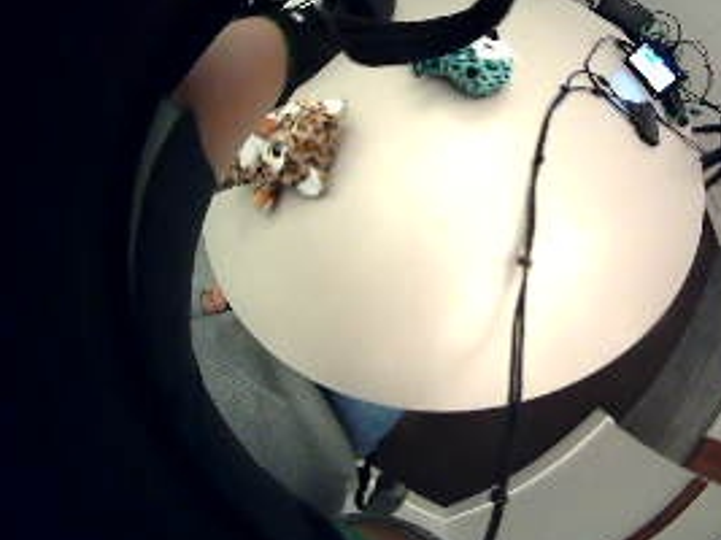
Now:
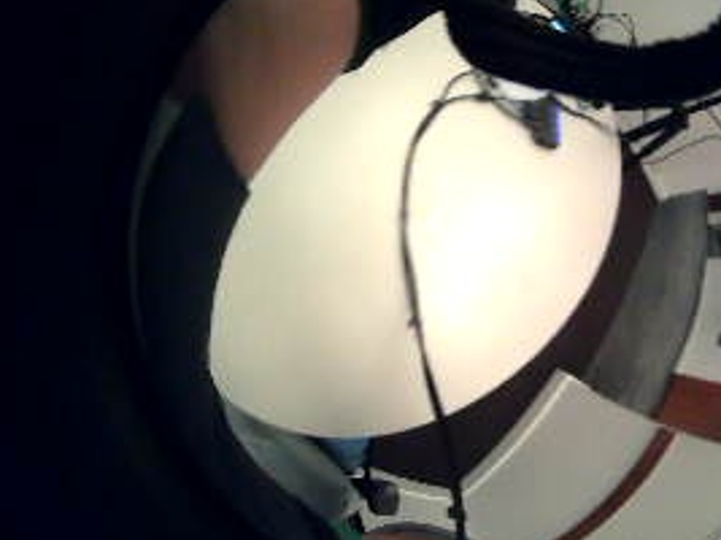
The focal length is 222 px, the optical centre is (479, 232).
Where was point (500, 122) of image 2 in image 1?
[610, 117]
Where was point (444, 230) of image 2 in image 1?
[575, 185]
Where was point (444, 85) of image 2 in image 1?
[566, 76]
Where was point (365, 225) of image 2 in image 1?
[503, 162]
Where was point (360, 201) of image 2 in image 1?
[499, 141]
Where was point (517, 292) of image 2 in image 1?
[632, 262]
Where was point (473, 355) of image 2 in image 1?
[587, 323]
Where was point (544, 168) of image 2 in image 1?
[649, 158]
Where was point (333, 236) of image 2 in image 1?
[467, 165]
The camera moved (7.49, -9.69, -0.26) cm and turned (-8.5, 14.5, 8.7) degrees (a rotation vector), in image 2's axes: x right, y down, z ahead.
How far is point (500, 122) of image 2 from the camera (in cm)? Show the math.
Match in image 1: (610, 117)
Lens distortion: too large to triangulate
Depth ≈ 27.8 cm
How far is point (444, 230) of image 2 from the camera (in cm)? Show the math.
Match in image 1: (575, 185)
Lens distortion: too large to triangulate
Depth ≈ 24.1 cm
